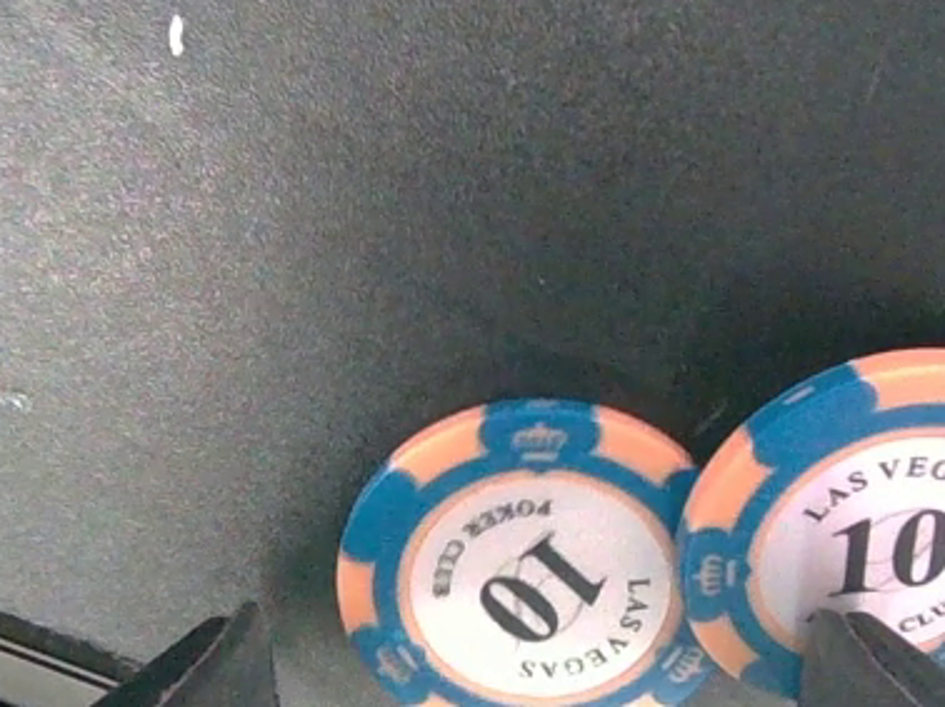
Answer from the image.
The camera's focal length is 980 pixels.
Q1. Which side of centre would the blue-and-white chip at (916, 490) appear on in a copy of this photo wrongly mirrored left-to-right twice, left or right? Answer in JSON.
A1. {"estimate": "right"}

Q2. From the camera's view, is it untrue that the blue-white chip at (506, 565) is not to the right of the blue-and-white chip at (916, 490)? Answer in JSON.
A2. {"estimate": "no"}

